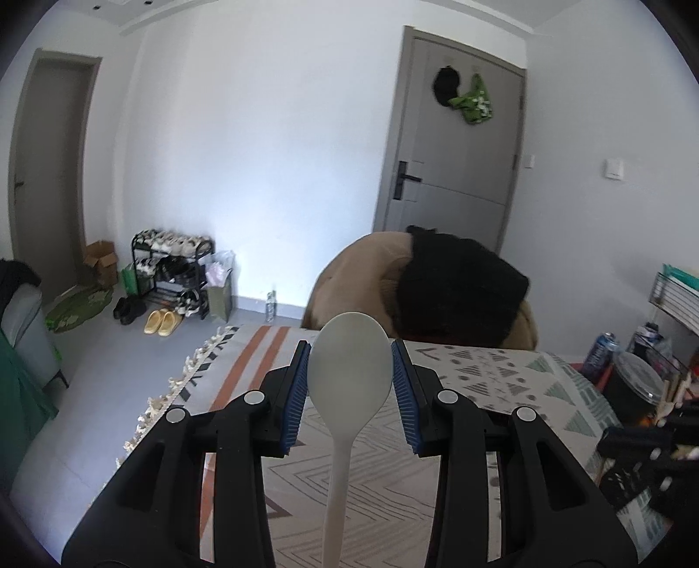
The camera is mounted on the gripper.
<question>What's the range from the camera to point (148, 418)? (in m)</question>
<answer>It's about 0.217 m away.</answer>
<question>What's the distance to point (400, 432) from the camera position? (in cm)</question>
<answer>The depth is 27.4 cm.</answer>
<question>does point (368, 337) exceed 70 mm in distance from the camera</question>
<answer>yes</answer>
